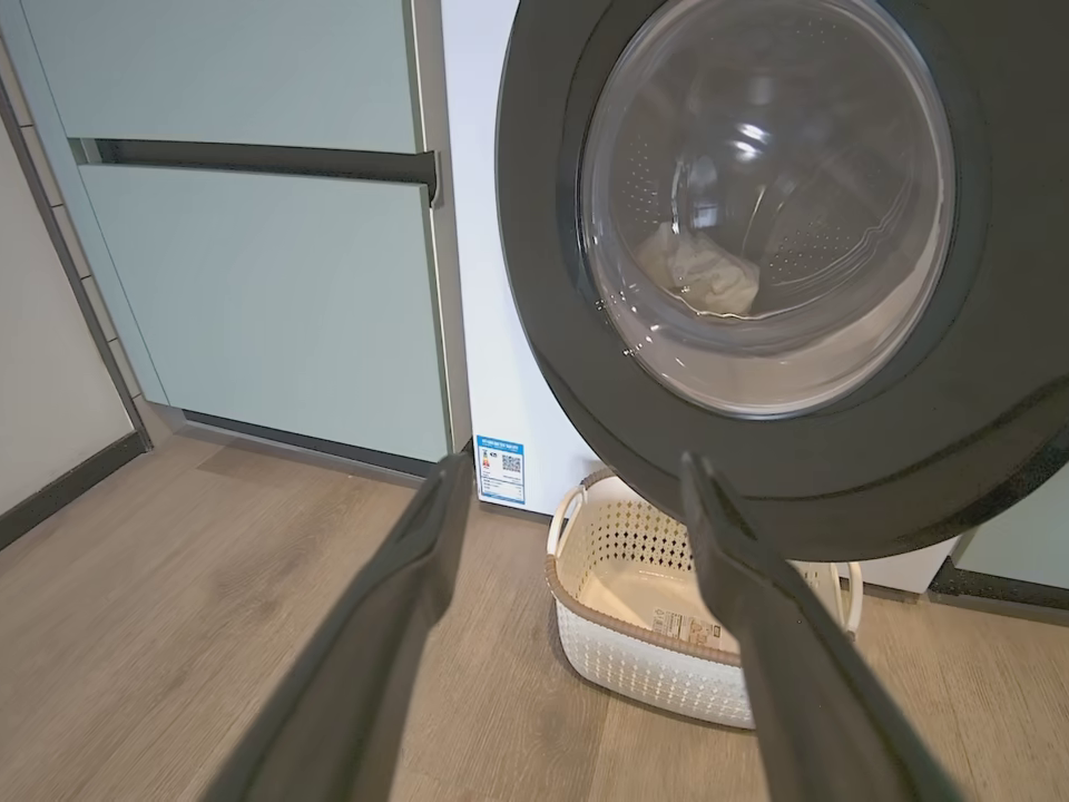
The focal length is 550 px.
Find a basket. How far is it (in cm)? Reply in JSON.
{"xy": [647, 644], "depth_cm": 47.5}
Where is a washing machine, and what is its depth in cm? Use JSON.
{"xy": [731, 174], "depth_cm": 48.5}
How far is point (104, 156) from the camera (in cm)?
67.4
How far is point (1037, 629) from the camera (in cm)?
65.9
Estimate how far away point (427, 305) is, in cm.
64.5
